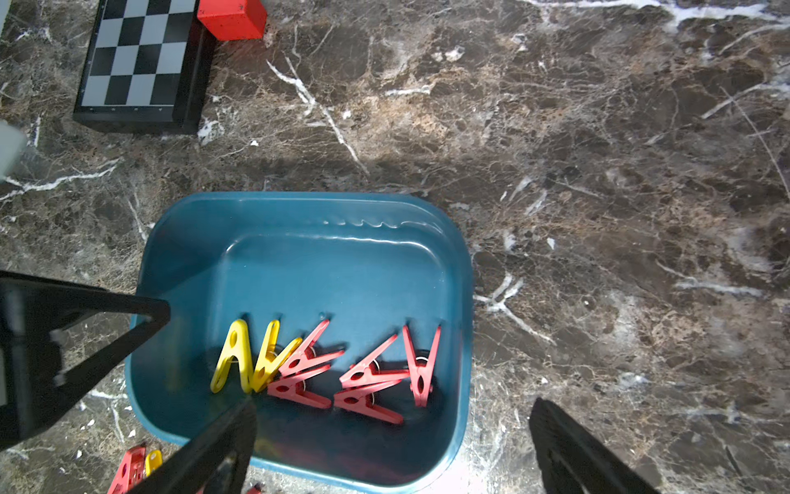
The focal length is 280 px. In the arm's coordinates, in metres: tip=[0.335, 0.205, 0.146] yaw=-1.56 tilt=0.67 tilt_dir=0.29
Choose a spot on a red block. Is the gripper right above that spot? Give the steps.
Red block: at (233, 17)
Where the gripper would land: (427, 353)
Error right in the image ~ -0.186 m
Error up in the image ~ 0.299 m
Image right, in the arm's axes = (cos(yaw), sin(yaw)) = (cos(-1.56), sin(-1.56)) = (0.011, -1.000)
Image up, in the arm's axes = (-sin(yaw), cos(yaw)) = (1.000, 0.011)
Move = error right * image right + error up * image up = -0.186 * (0.011, -1.000) + 0.299 * (1.000, 0.011) = (0.297, 0.189) m
Goal = tip + move = (0.335, 0.205) + (0.297, 0.189) = (0.632, 0.394) m
Distance to move = sqrt(0.297**2 + 0.189**2) = 0.352 m
Lined up (within 0.02 m)? 0.352 >= 0.02, so no
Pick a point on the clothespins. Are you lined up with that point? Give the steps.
Clothespins: at (285, 386)
Where the gripper would land: (427, 353)
Error right in the image ~ -0.120 m
Error up in the image ~ -0.030 m
Image right, in the arm's axes = (cos(yaw), sin(yaw)) = (cos(-1.56), sin(-1.56)) = (0.011, -1.000)
Image up, in the arm's axes = (-sin(yaw), cos(yaw)) = (1.000, 0.011)
Move = error right * image right + error up * image up = -0.120 * (0.011, -1.000) + (-0.030) * (1.000, 0.011) = (-0.031, 0.120) m
Goal = tip + move = (0.335, 0.205) + (-0.031, 0.120) = (0.304, 0.325) m
Distance to move = sqrt((-0.031)**2 + 0.120**2) = 0.124 m
Lined up (within 0.02 m)? 0.124 >= 0.02, so no
